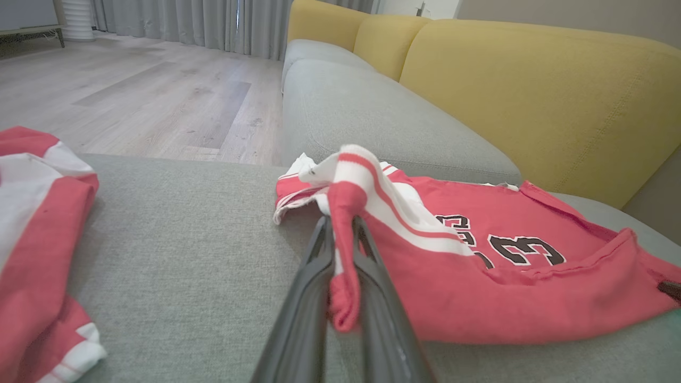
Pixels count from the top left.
The camera is separated from point (449,90) by 40 inches.
Between point (442,245) and point (496,278), the object deeper in the scene is point (496,278).
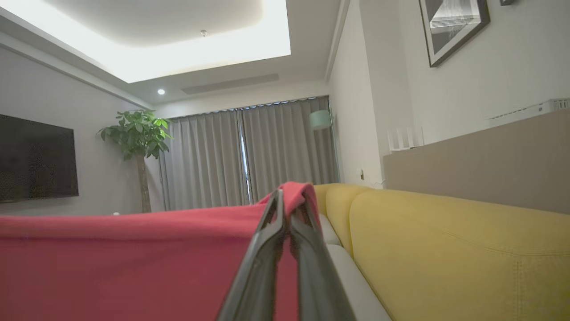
The camera is separated from point (232,136) by 142 inches.
Between point (233,92) and point (67,88), the object deeper in the scene is point (233,92).
